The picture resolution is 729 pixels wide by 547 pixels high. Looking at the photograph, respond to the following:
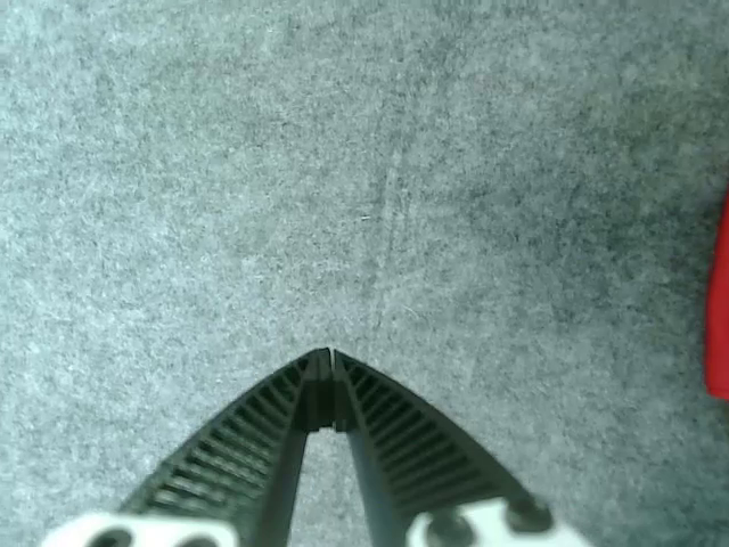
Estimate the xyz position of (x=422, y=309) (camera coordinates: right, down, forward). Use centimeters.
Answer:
(2.7, 1.6, 23.4)

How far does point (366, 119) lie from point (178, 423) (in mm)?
177

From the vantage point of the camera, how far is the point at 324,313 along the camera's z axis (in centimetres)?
24.3

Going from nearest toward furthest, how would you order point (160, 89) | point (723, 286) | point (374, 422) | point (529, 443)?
1. point (374, 422)
2. point (723, 286)
3. point (529, 443)
4. point (160, 89)

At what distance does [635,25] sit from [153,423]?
288 millimetres

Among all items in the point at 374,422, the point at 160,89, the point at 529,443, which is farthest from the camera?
the point at 160,89

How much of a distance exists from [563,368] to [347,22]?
0.182 meters

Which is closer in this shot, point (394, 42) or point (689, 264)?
point (689, 264)

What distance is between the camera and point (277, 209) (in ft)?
0.811

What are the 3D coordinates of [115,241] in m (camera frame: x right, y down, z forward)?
(-0.127, -0.018, 0.266)

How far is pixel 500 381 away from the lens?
22.7cm

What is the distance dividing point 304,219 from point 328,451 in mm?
111

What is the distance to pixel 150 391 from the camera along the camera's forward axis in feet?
0.866

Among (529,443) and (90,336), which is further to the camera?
(90,336)

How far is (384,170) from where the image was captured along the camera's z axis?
0.774 feet

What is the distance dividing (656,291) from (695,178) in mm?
48

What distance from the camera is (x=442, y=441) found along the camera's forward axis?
95 mm

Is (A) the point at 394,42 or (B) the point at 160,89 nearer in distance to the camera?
(A) the point at 394,42

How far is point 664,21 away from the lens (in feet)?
0.687

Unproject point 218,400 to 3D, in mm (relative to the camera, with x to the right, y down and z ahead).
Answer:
(-72, 62, 257)

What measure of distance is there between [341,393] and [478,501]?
0.048 meters

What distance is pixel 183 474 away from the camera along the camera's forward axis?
0.088m

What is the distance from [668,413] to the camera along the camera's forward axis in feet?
0.703
